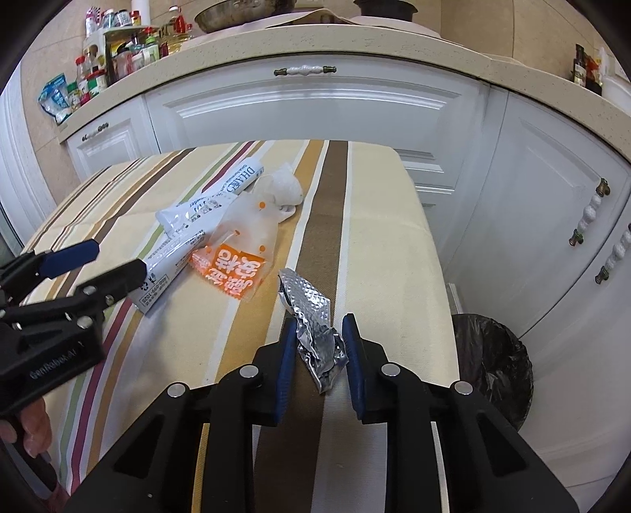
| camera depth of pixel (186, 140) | 46.4 centimeters. |
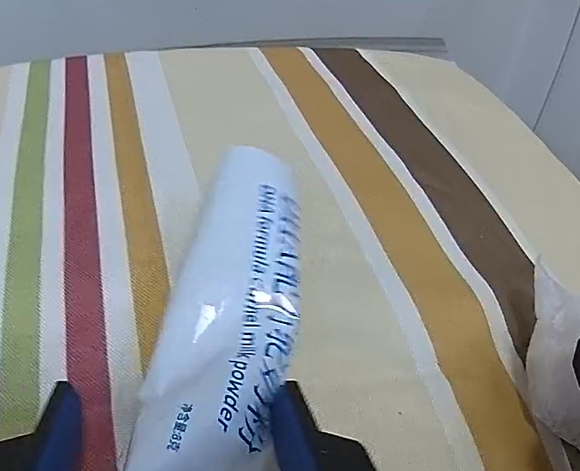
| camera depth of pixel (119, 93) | 23.7 centimeters. |
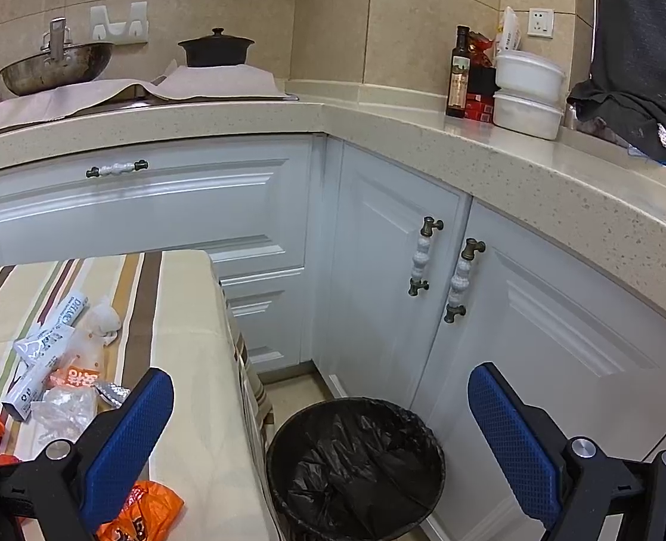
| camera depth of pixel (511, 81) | 68.3 centimeters. |
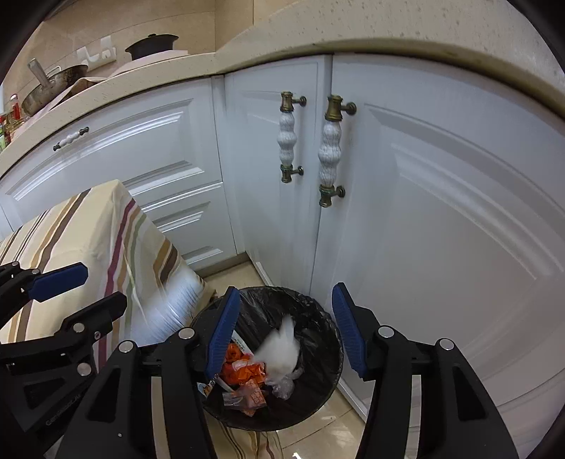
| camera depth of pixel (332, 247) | 28.9 centimeters. |
